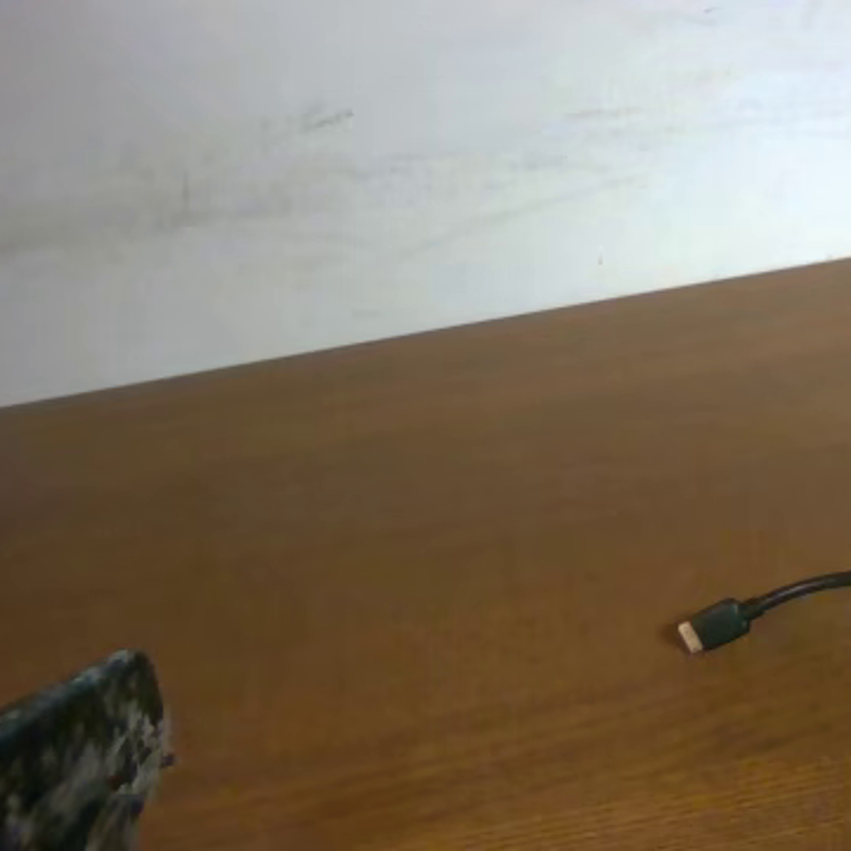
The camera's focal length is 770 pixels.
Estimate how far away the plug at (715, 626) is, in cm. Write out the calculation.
Real size ≈ 2.9 cm
Endpoints: (683, 642), (744, 612)
Apparent size = √((744 - 683)² + (642 - 612)²) = 68 px
Distance = focal length · real size / apparent size = 770 · 2.9 / 68 = 32.8 cm
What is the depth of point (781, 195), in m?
0.61
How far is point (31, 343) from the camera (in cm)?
58.8
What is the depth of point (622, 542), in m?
0.38
